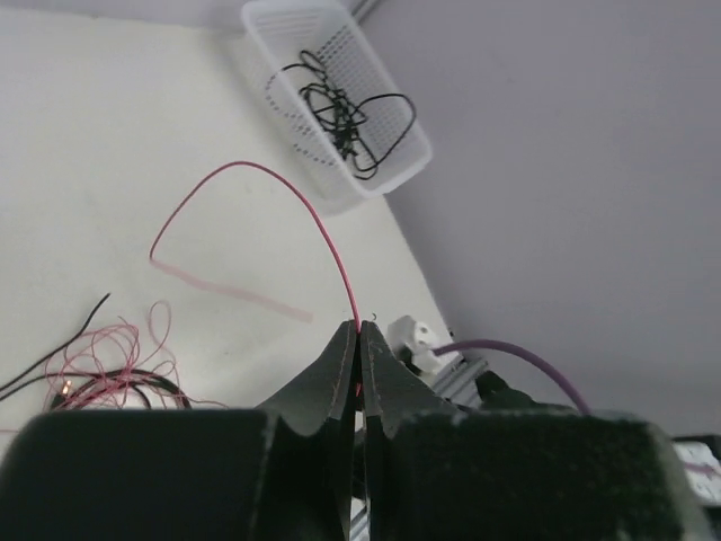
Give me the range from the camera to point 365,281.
771 mm
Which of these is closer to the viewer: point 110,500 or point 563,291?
Point 110,500
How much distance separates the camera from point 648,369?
727 mm
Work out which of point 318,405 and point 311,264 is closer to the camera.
Point 318,405
